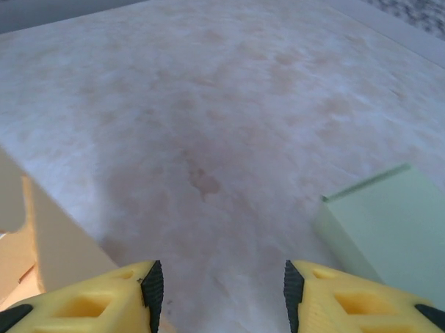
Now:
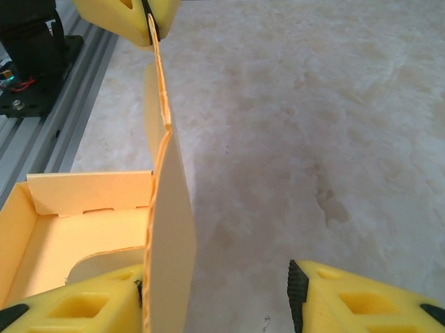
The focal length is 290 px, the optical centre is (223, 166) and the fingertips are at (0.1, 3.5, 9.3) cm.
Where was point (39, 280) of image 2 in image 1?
out of view
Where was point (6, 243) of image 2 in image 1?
out of view
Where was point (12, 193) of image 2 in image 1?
out of view
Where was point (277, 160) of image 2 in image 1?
[148, 159]
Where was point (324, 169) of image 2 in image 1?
[191, 152]
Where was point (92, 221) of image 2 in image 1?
out of view
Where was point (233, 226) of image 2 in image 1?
[120, 234]
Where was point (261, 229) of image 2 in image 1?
[146, 227]
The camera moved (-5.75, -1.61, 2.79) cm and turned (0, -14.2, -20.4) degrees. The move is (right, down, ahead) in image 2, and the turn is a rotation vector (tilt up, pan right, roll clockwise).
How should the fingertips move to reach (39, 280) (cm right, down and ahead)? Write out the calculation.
Match in image 1: out of view, so can't triangulate
Depth ≈ 23.1 cm
Right of the camera ≈ -14.9 cm
Down from the camera ≈ 9.2 cm
From the fingertips = (right, down, depth) − fingertips = (-14.9, 9.2, 23.1) − (0.1, 3.5, 9.3) = (-15.0, 5.7, 13.8) cm
Between the fingers? no
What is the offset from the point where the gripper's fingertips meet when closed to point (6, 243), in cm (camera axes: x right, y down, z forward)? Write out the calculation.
Match in image 1: out of view, so can't triangulate
Depth ≈ 22.2 cm
Right of the camera ≈ -16.8 cm
Down from the camera ≈ 6.0 cm
From the fingertips = (right, down, depth) − fingertips = (-16.8, 6.0, 22.2) − (0.1, 3.5, 9.3) = (-16.9, 2.5, 12.9) cm
Between the fingers? no
